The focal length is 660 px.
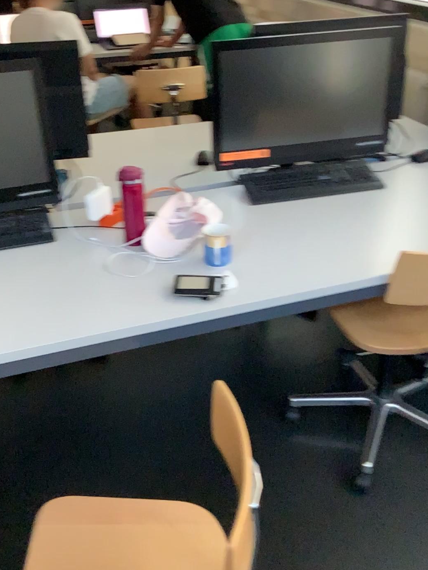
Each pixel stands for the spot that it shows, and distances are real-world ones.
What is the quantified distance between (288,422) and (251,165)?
2.87 feet

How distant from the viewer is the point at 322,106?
2.02 meters

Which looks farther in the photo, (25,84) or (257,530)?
(257,530)

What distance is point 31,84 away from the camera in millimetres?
1773

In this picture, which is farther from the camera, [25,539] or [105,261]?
[25,539]

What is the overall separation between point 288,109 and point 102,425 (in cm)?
120

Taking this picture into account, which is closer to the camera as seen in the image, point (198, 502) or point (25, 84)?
point (25, 84)

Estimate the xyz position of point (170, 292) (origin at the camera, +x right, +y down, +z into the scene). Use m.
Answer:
(-0.10, 0.02, 1.59)

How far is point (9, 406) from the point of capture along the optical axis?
2.31 meters

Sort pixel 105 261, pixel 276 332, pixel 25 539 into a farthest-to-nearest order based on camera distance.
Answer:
1. pixel 276 332
2. pixel 25 539
3. pixel 105 261

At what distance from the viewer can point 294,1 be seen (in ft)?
13.3

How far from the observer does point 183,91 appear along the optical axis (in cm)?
353

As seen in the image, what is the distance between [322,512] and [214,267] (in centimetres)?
81

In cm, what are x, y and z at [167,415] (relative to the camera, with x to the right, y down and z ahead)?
(-16, 45, 229)

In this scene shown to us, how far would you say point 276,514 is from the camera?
1.90m

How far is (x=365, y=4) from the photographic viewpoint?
3486 mm

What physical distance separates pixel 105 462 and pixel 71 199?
2.69ft

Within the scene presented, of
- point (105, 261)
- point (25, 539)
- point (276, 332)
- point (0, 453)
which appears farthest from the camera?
point (276, 332)

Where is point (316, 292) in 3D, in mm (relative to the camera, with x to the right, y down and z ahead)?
(248, 17, 1604)

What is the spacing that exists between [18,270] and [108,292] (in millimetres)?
264

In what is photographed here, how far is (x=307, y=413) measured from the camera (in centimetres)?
230

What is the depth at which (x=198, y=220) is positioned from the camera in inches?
72.0

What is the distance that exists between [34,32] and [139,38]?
2.24ft
